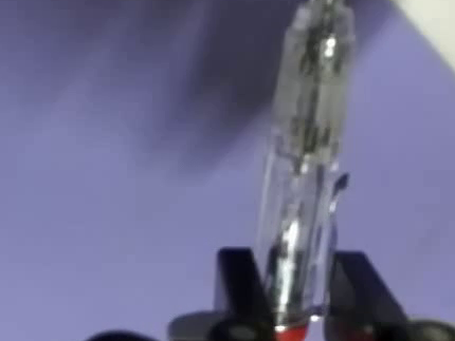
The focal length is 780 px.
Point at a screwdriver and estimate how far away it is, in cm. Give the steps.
Location: (316, 84)
Endpoints: (276, 86), (347, 95)
Size in the image = sqrt((347 - 276)^2 + (95 - 86)^2) = 72 px
Physical size: about 1.4 cm
Distance = focal length * physical size / size in the image = 780 * 1.4 / 72 = 15.2 cm
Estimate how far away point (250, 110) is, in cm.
22.1
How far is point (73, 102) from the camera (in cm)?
21.5
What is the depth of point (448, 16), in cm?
21.2
